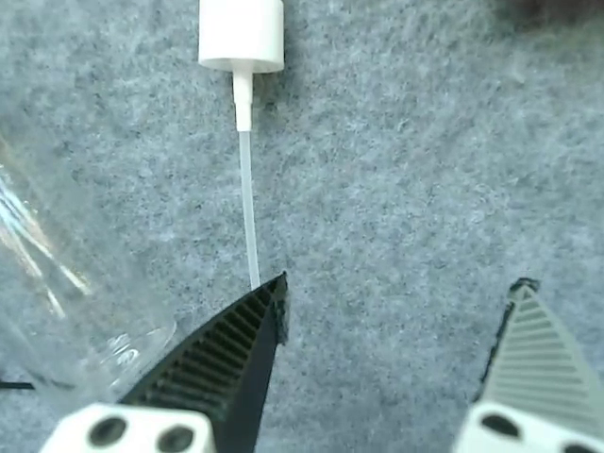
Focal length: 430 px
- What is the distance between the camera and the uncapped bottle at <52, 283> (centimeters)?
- About 15.2 cm
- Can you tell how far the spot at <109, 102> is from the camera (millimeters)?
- About 134 mm
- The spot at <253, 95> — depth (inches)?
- About 5.1 in
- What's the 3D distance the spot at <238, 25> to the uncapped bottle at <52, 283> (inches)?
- About 4.4 in
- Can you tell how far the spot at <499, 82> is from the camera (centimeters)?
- About 12.1 cm
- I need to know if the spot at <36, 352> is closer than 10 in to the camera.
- Yes
